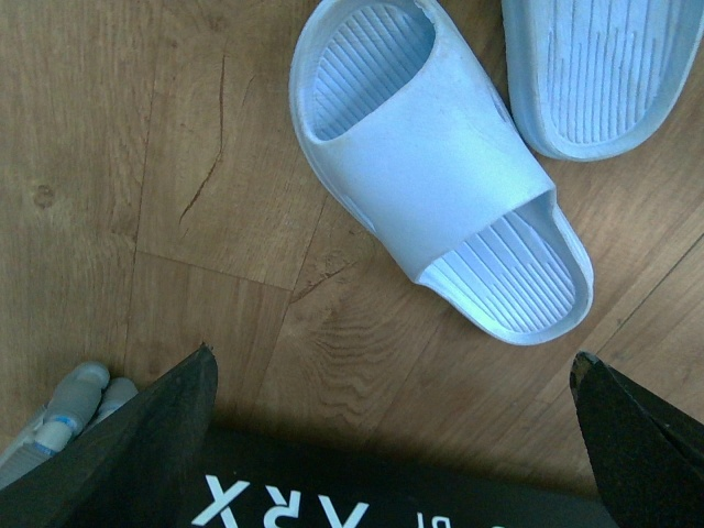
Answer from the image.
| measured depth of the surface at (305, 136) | 0.22 m |
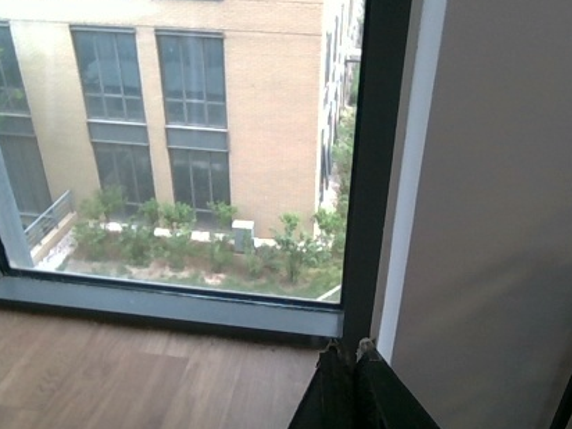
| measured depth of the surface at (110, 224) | 1.19 m |
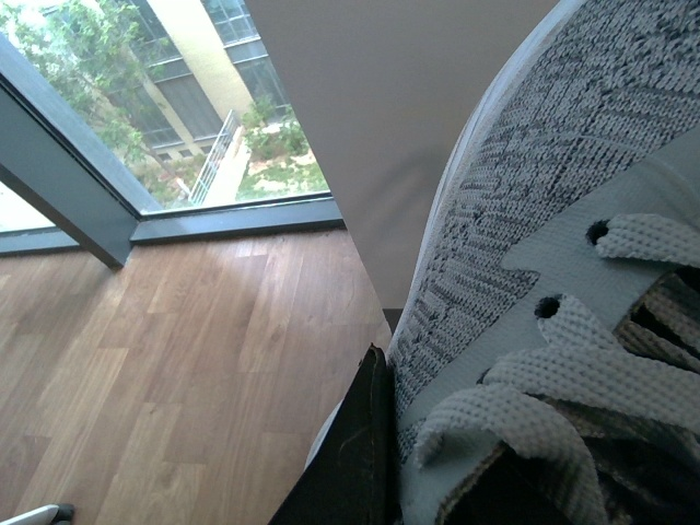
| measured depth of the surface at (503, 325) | 0.07 m |
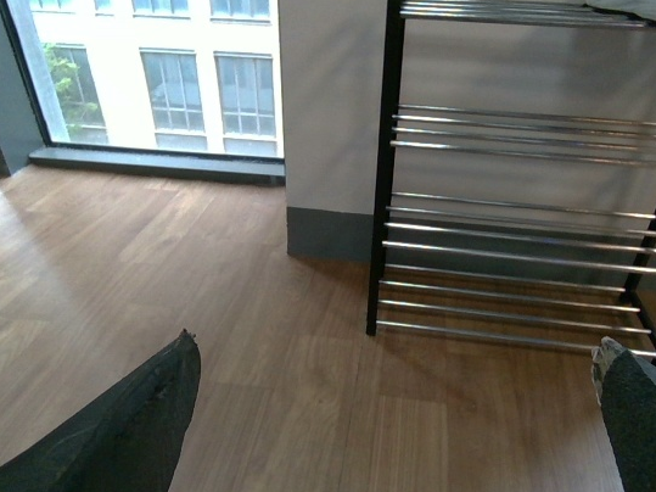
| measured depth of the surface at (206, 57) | 1.43 m |
